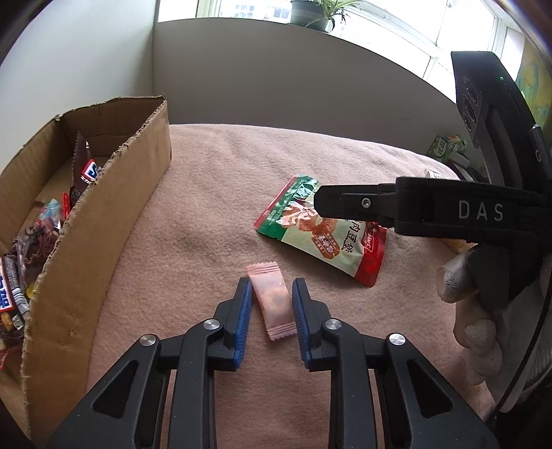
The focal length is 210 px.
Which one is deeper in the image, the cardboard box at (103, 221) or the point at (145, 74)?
Comparing the cardboard box at (103, 221) and the point at (145, 74), the more distant object is the point at (145, 74).
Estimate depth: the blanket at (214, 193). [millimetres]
Seen from the camera, the blanket at (214, 193) lies at a depth of 167 mm.
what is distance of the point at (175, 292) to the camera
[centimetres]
The range from the camera to the point at (175, 292) is 11.5 cm.
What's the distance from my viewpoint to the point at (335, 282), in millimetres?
Looking through the camera, the point at (335, 282) is about 139 mm away.
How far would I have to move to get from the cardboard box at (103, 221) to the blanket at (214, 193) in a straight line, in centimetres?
The cardboard box at (103, 221) and the blanket at (214, 193) are 9.4 cm apart.
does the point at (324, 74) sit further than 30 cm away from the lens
Yes.
